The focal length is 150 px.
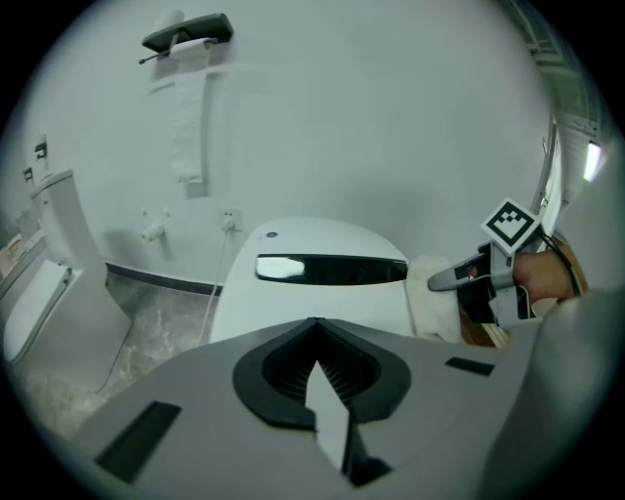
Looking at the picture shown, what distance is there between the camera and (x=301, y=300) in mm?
199

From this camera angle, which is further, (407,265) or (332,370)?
(407,265)

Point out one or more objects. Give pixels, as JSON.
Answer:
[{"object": "cloth", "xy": [433, 305]}]

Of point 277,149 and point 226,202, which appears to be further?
point 226,202

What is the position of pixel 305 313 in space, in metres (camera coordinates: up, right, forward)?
(-0.087, -0.011, 0.186)

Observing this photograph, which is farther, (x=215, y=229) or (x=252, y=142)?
(x=215, y=229)

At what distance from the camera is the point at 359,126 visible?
35.1cm

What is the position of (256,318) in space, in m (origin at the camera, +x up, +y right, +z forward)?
(-0.088, -0.072, 0.168)

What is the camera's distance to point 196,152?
0.984ft

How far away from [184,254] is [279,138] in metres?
0.621

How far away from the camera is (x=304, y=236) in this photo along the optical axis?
0.290 meters

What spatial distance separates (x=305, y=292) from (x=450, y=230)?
830mm

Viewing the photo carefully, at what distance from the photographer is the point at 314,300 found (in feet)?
0.667

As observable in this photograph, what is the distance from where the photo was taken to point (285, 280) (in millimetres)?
215

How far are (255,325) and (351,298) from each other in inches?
5.56

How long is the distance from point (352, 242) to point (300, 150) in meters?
0.309

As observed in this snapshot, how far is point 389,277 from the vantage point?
25.7 centimetres

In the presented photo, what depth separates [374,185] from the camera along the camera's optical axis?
457 millimetres
